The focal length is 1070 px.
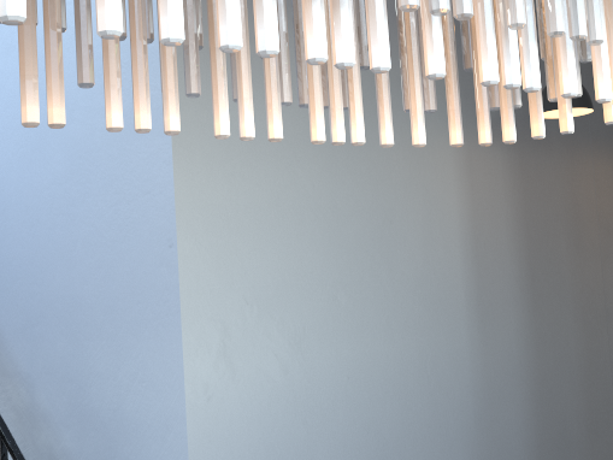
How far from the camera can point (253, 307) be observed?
468 centimetres

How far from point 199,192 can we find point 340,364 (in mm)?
1105

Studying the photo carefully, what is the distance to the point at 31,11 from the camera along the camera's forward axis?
730 millimetres

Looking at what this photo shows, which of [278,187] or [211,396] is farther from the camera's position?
[278,187]

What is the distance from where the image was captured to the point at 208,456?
4435 millimetres

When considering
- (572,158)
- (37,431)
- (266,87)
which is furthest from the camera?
(572,158)

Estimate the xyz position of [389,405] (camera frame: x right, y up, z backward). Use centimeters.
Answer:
(41, -85, -523)

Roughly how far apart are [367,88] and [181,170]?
50.5 inches

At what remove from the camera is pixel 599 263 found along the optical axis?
6.76 m

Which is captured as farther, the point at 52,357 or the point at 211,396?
the point at 52,357

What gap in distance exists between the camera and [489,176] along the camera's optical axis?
19.7ft

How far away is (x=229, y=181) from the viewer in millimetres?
4652

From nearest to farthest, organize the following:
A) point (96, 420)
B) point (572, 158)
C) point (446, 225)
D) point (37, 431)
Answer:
point (96, 420), point (37, 431), point (446, 225), point (572, 158)

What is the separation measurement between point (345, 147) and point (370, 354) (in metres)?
1.01

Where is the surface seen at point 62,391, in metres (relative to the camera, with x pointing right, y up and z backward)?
(-1.11, -0.74, -5.02)

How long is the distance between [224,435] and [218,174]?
110cm

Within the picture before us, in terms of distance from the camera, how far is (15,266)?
17.5 feet

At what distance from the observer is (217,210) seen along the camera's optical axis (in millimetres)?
4589

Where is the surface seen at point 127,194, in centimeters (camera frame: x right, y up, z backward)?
(-77, 15, -467)

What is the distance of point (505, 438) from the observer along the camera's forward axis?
5858 millimetres

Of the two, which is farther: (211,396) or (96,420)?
(96,420)

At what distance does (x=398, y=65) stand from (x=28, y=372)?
2376 millimetres

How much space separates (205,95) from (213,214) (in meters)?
0.51
